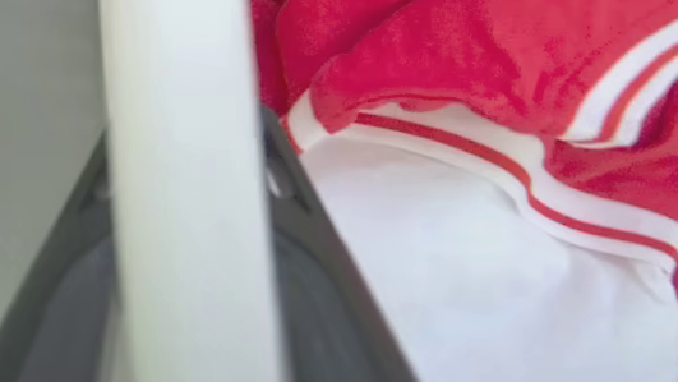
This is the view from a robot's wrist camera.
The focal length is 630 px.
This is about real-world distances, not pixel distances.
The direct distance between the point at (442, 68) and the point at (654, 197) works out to three inches.
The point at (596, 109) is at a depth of six inches.
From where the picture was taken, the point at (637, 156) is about seven inches away.
